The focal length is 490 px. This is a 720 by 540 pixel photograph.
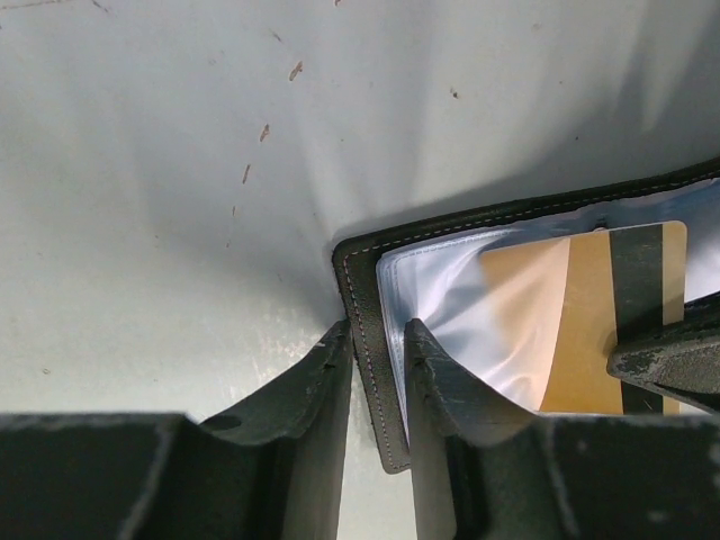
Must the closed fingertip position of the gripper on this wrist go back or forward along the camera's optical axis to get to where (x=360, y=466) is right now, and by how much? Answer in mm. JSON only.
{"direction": "forward", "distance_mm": 44}

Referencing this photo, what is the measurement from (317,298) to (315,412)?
6.4cm

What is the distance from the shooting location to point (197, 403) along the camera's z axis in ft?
0.506

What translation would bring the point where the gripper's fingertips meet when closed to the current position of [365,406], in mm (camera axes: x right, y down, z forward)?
(-3, 30, 24)

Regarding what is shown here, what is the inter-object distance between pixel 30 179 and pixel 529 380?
6.16 inches

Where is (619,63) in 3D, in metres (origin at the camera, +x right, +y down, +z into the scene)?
(0.068, -0.054, 0.123)

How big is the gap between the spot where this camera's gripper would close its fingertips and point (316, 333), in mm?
18

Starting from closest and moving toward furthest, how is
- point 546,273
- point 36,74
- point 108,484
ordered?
1. point 108,484
2. point 36,74
3. point 546,273

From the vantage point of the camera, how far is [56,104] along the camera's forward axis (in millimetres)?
101

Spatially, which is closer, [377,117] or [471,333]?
[377,117]

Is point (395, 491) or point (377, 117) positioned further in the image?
point (395, 491)

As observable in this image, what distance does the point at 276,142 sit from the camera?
11.5cm

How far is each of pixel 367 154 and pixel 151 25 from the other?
0.053 m

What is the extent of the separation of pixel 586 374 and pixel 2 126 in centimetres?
17.6

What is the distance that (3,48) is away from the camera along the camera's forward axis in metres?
0.094

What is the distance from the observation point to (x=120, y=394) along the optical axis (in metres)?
0.145

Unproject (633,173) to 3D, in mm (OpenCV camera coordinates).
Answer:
(84, -29, 144)

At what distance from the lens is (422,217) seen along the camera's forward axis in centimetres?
13.5

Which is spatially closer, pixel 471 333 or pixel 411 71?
pixel 411 71

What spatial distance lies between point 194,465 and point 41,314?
0.111m

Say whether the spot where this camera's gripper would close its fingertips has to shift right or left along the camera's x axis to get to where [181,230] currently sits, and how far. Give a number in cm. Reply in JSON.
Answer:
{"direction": "left", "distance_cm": 4.9}

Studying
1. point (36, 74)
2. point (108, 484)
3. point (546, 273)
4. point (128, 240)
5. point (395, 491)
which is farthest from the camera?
point (395, 491)

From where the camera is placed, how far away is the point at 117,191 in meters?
0.113

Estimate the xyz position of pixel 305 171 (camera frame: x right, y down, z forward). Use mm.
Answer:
(-13, -24, 120)

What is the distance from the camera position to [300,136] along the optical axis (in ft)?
0.379

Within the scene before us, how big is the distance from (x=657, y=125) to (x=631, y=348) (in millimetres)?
67

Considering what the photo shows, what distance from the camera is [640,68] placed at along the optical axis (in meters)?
0.125
